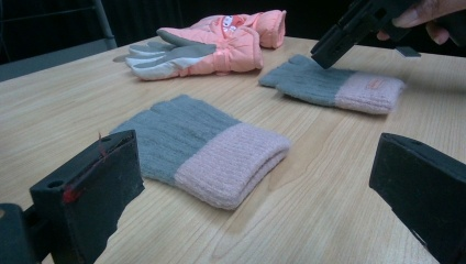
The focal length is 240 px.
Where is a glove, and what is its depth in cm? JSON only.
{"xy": [358, 90], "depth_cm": 25.0}
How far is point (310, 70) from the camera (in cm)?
30.4
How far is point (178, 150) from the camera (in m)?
0.19
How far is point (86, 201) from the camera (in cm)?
6.4
